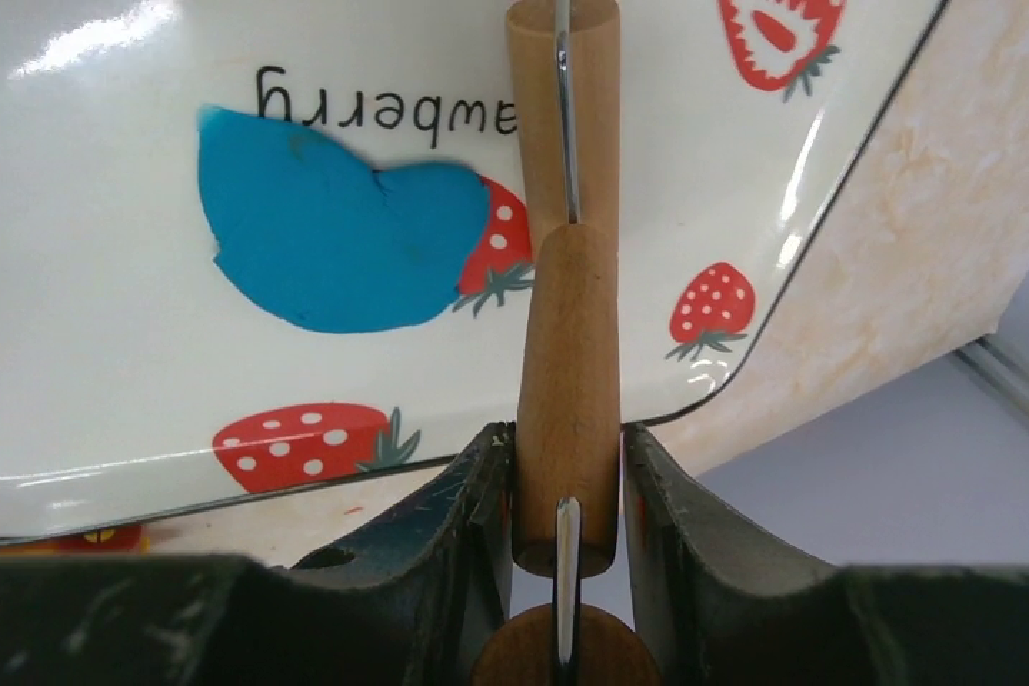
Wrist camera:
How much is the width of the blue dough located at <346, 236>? Approximately 8.5 centimeters.
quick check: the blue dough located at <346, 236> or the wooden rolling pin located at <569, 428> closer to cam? The wooden rolling pin.
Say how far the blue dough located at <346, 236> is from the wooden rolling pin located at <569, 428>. About 12.0 centimeters.
